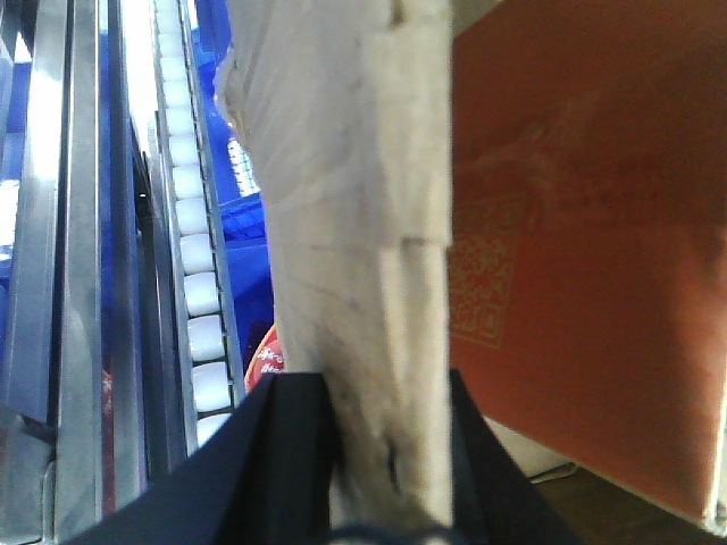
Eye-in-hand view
Ranking the point at 718,271 and the point at 443,90 by distance from the camera, which comes out farther?
Answer: The point at 718,271.
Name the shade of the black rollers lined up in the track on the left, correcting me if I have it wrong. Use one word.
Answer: White
What depth would a depth sensor at the camera report for the white roller track @ 187,261, in cm?
Answer: ~40.6 cm.
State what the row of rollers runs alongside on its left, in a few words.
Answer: Grey metal rails
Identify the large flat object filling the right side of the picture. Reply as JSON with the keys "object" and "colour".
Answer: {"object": "panel", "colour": "reddish-brown"}
